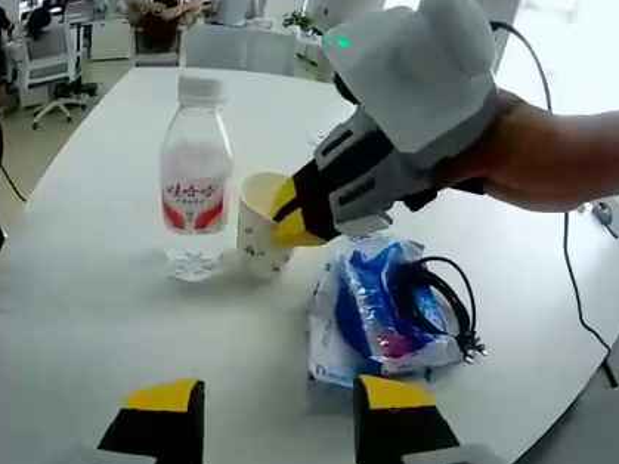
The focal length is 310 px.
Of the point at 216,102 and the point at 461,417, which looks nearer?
the point at 216,102

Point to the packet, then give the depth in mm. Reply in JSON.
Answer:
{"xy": [377, 315], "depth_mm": 259}

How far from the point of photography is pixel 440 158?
14.0cm

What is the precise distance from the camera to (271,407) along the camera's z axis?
0.637ft

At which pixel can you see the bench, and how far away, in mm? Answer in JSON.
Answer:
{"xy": [79, 337], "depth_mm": 184}

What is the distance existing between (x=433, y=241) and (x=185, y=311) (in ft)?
1.103

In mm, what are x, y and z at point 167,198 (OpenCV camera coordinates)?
(-100, -24, 204)

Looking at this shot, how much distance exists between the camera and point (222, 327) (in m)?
0.235

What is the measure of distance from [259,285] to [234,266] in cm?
3.2

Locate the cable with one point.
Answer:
(443,293)

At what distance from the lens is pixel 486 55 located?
0.303ft

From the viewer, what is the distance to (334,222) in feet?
0.617

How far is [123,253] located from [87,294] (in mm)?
59

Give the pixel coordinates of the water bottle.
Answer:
(194, 175)

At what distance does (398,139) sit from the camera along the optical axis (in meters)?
0.134

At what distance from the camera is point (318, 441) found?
0.182m

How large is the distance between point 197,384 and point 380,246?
0.244 meters

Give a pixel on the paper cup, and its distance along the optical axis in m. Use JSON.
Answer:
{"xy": [265, 226], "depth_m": 0.237}

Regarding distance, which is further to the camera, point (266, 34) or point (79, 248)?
point (266, 34)

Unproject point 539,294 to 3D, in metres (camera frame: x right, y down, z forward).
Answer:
(0.377, 0.094, 0.396)

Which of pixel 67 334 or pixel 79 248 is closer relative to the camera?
pixel 67 334

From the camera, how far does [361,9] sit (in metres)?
4.180
